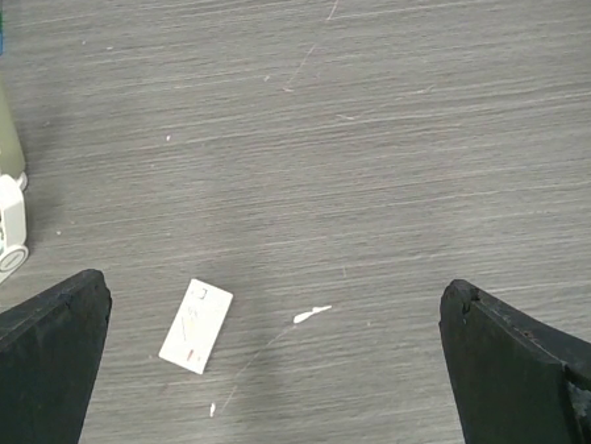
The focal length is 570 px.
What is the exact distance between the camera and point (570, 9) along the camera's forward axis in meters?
0.443

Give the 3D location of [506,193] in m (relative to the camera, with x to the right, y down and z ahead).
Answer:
(0.148, -0.020, 0.405)

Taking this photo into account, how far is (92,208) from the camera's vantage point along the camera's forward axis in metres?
0.403

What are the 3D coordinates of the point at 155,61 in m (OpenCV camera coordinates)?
(-0.107, -0.123, 0.433)

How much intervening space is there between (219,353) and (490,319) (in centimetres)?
28.6

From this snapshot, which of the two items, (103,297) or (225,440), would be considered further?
(225,440)

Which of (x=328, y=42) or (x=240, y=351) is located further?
(x=328, y=42)

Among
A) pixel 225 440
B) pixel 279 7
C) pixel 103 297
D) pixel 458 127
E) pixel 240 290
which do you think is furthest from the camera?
pixel 279 7

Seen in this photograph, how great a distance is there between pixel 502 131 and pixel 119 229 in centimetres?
28.5

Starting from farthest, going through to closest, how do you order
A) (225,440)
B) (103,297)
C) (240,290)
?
1. (240,290)
2. (225,440)
3. (103,297)

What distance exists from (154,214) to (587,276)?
0.302 m

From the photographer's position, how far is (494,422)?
111mm

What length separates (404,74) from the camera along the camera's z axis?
0.429 m

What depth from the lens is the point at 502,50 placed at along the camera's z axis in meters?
0.435

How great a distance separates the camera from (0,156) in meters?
0.358

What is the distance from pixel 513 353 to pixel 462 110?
1.140 ft

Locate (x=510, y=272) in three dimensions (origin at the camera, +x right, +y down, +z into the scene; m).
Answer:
(0.146, 0.034, 0.390)

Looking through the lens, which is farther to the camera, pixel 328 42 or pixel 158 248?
pixel 328 42

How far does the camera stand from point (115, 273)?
391mm

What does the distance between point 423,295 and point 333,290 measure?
0.060 m

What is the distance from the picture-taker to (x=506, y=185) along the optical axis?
40.6 centimetres

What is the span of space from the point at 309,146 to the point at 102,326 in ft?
0.944

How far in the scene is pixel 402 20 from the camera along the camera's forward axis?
1.449 feet
